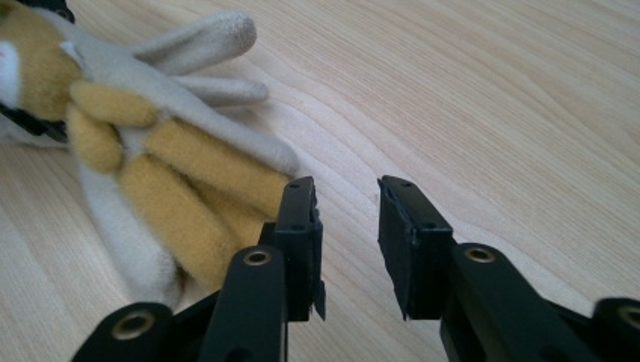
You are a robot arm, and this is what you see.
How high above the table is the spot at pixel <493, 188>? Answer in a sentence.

It's 0 millimeters up.

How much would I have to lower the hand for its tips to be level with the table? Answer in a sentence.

The drop is 54 millimeters.

